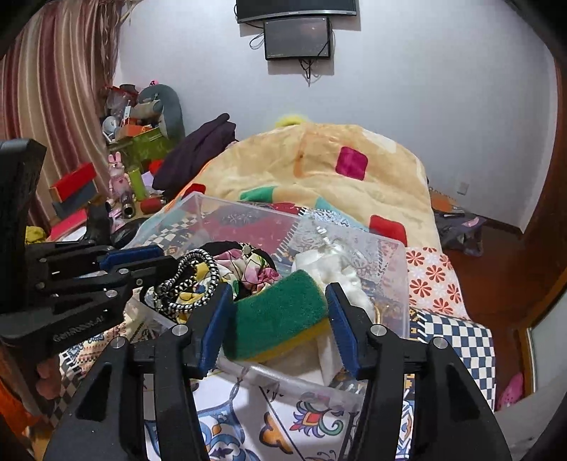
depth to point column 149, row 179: 1003 mm
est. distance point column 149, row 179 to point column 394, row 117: 1476 mm
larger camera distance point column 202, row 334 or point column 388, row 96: point column 388, row 96
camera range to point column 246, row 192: 557 mm
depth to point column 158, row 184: 754 mm
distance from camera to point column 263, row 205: 462 mm
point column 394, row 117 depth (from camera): 1072 mm
